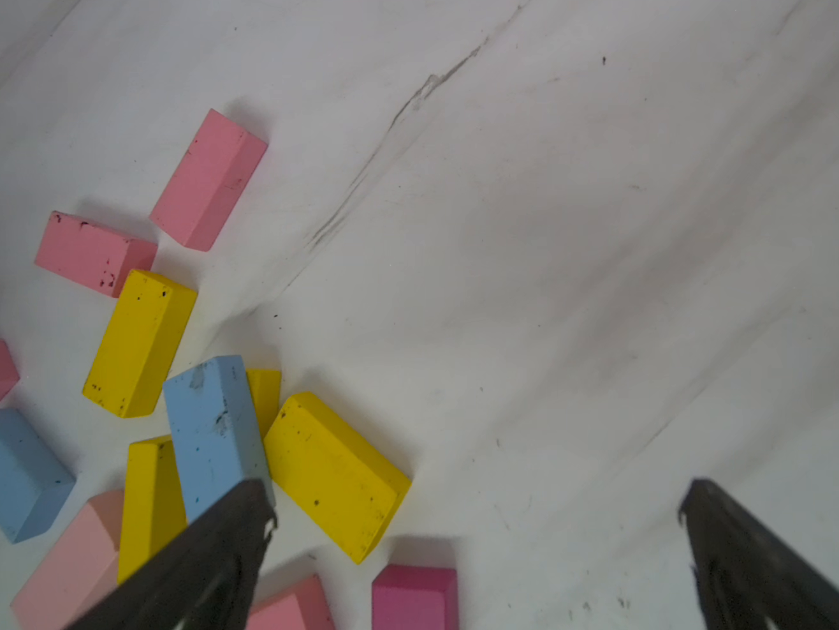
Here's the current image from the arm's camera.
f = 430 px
Suppose a check flags an error unless the blue block seen at (7, 463) sits right of the gripper from the camera's view. Would the check pass?

No

Reading the image from left to right, which do you come to first, the pink block seen at (224, 155) or the blue block seen at (7, 463)?

The blue block

To drag the pink block seen at (224, 155) away from the centre of the photo, which way should it be pulled, left or right?

Left

